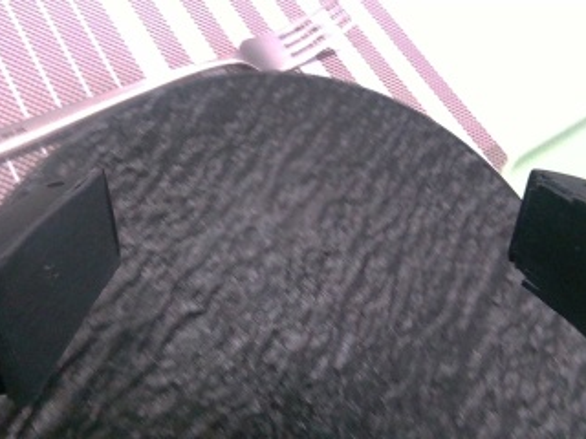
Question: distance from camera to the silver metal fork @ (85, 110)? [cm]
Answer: 16.3 cm

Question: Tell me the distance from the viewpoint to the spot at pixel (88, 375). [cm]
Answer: 11.7 cm

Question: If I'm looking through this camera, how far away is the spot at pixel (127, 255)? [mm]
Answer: 132 mm

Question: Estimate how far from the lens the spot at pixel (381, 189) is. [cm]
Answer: 15.8 cm

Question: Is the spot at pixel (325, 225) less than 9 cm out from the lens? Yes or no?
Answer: No

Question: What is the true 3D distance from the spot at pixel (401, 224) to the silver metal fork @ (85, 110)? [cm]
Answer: 13.7 cm

